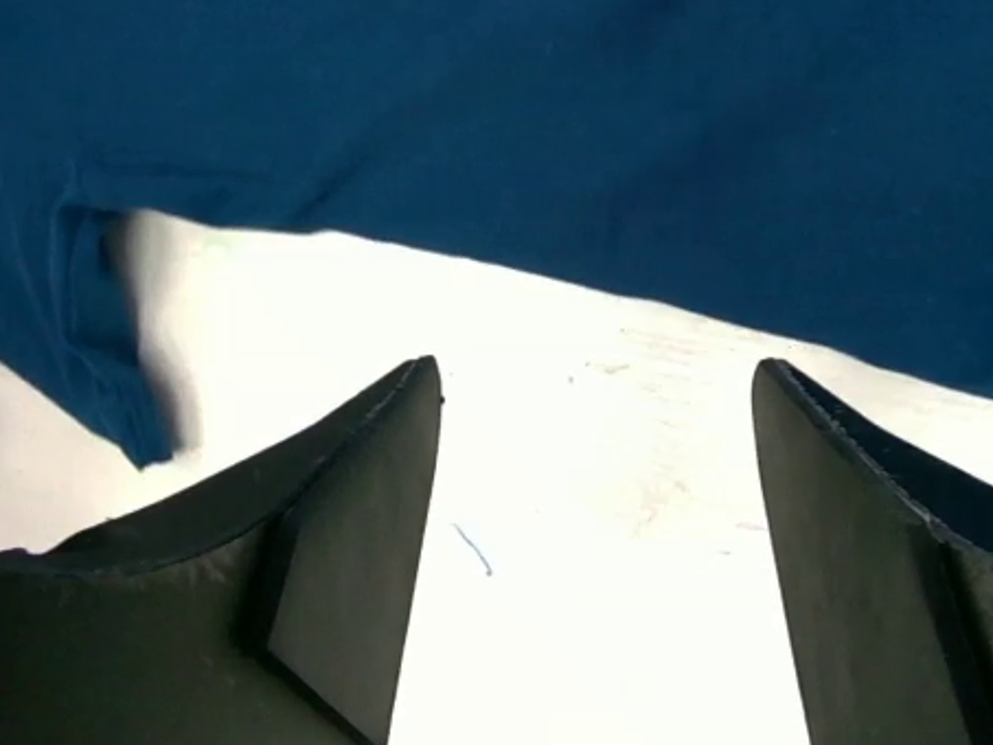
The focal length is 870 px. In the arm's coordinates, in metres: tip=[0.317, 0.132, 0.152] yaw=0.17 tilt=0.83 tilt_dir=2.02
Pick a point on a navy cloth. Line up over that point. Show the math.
Navy cloth: at (851, 40)
Where the gripper would land: (720, 294)
Gap right in the image ≈ 0.040 m
Gap up in the image ≈ 0.077 m
Image right, in the arm's axes = (cos(yaw), sin(yaw)) = (cos(0.17), sin(0.17)) = (0.986, 0.169)
Image up, in the arm's axes = (-sin(yaw), cos(yaw)) = (-0.169, 0.986)
Move = gap right · image right + gap up · image up = 0.040 · (0.986, 0.169) + 0.077 · (-0.169, 0.986) = (0.026, 0.083) m
Target = tip + move = (0.317, 0.132) + (0.026, 0.083) = (0.343, 0.215) m
Length of the move = √(0.026² + 0.083²) = 0.087 m
Lined up before moving (within 0.02 m)? 0.087 ≥ 0.02, so no
